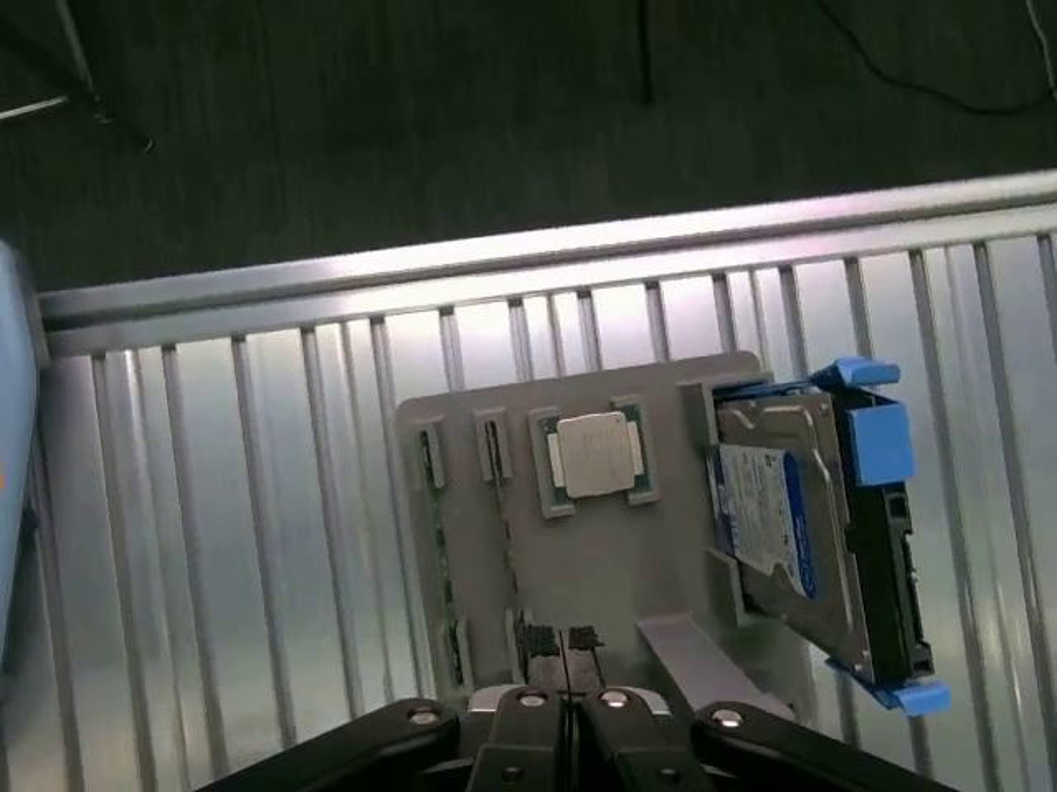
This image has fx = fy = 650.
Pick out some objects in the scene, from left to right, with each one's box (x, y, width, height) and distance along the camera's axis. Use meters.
1. gray plastic tray: [396, 353, 415, 360], 0.363 m
2. hard drive: [710, 389, 223, 296], 0.241 m

